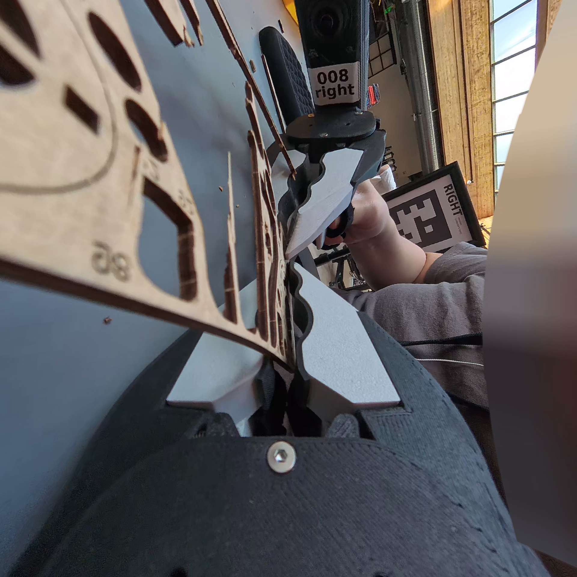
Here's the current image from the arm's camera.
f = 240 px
camera-to-point at (297, 377) distance ... 8 cm.
depth of the point at (82, 205) ... 3 cm.
depth to the point at (199, 348) ... 8 cm.
the point at (259, 294) depth from viewpoint ... 8 cm.
the point at (259, 294) → the point at (297, 377) length ... 3 cm.
the point at (379, 533) range from camera ... 4 cm.
the point at (82, 205) to the point at (422, 76) straight line ... 696 cm.
